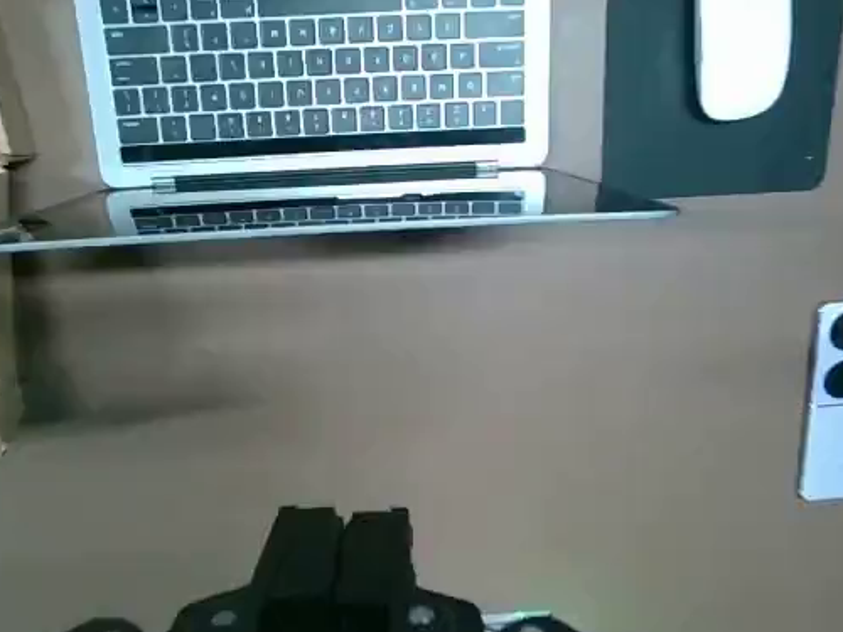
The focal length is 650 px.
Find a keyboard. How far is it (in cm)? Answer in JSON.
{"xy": [329, 68], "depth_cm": 42.8}
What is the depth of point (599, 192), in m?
0.318
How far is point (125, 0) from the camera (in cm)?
41.2
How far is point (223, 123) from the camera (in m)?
0.434
